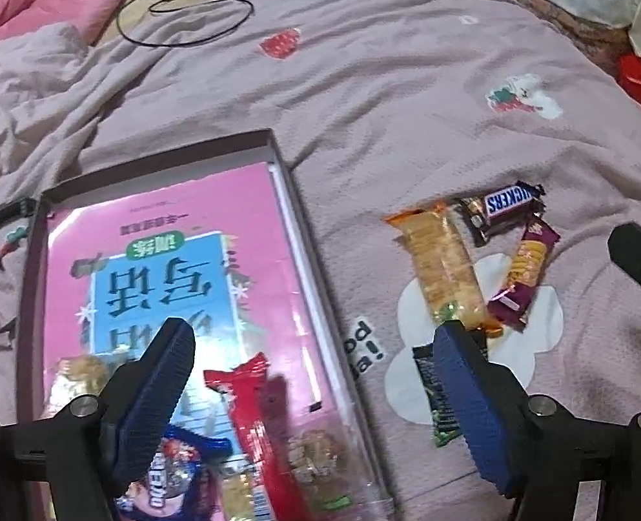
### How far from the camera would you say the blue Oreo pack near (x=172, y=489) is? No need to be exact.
approximately 191 millimetres

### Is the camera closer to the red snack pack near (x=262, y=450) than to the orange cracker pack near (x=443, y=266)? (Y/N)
Y

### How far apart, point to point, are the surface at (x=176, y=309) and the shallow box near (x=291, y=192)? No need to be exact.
approximately 120 millimetres

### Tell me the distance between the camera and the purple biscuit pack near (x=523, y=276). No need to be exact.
approximately 258 millimetres

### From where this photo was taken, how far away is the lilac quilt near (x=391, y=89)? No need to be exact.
approximately 387 millimetres

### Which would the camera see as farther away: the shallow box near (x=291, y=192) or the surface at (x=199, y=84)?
the surface at (x=199, y=84)

